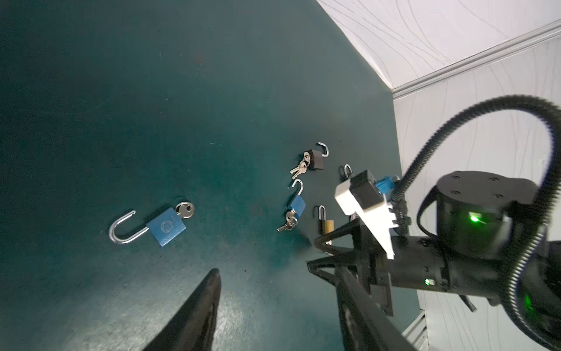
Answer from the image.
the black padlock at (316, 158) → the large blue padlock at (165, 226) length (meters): 0.246
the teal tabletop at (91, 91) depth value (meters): 0.165
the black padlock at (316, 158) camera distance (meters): 0.344
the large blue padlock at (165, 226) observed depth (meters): 0.177
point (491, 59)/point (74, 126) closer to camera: point (74, 126)
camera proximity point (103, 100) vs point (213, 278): point (213, 278)
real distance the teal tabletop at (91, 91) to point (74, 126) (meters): 0.031
